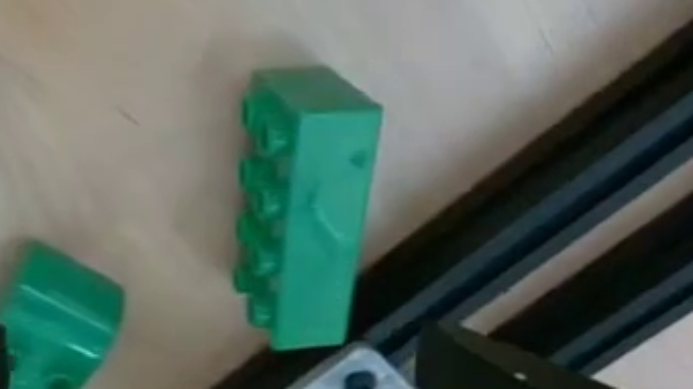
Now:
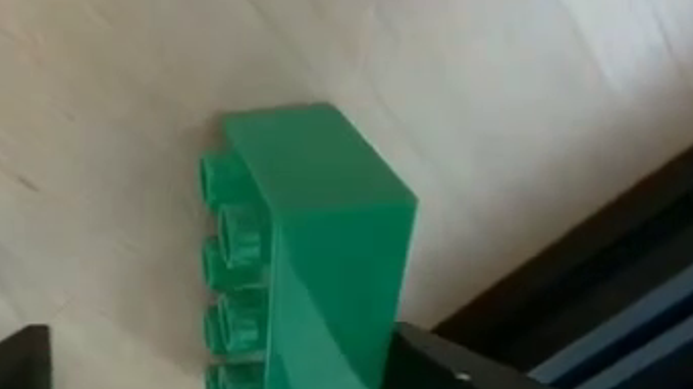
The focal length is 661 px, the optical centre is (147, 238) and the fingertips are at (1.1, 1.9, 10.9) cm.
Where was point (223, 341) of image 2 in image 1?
[256, 215]
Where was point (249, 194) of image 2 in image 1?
[277, 107]
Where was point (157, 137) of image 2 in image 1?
[215, 85]
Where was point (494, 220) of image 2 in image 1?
[436, 164]
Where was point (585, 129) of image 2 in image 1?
[497, 101]
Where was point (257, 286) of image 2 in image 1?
[280, 176]
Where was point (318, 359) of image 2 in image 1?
[320, 225]
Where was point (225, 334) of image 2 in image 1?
[259, 209]
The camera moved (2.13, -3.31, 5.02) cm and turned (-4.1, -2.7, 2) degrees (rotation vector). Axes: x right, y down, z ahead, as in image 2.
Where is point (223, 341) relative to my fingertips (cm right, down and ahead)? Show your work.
In image 1: (256, 215)
Lens distortion: small
Corrected for the turn = (256, 215) rotated by (4.1, 2.7, -2) degrees = (287, 163)
Parallax in y = 163 - 341 = -178 px
Pixels from centre = 163 - 238 = -75 px
Depth = (focal length · move down - pixels from centre · move ahead) / parallax = (661 · (-3.31) - (-75) · 5.02) / (-178) = (-2187.91 - (-376.5)) / (-178) = -1811.41 / (-178) = 10.2 cm
Right of the camera = (x - centre x) · depth / focal length = (223 - 147) · 10.2 / 661 = 1.2 cm
Down from the camera = (y - centre y) · depth / focal length = (341 - 238) · 10.2 / 661 = 1.6 cm
From the fingertips = (right, down, depth) - fingertips = (1.2, 1.6, 10.2) - (1.1, 1.9, 10.9) = (0.1, -0.3, -0.7) cm
Between the fingers? yes
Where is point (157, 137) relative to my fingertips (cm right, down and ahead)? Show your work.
In image 1: (215, 85)
Lens distortion: small
Corrected for the turn = (215, 85) rotated by (4.1, 2.7, -2) degrees = (242, 30)
Parallax in y = 30 - 137 = -107 px
Pixels from centre = 30 - 238 = -208 px
Depth = (focal length · move down - pixels from centre · move ahead) / parallax = (661 · (-3.31) - (-208) · 5.02) / (-107) = (-2187.91 - (-1044.16)) / (-107) = -1143.75 / (-107) = 10.7 cm
Right of the camera = (x - centre x) · depth / focal length = (157 - 147) · 10.7 / 661 = 0.2 cm
Down from the camera = (y - centre y) · depth / focal length = (137 - 238) · 10.7 / 661 = -1.6 cm
From the fingertips = (right, down, depth) - fingertips = (0.2, -1.6, 10.7) - (1.1, 1.9, 10.9) = (-0.9, -3.5, -0.2) cm
Between the fingers? no
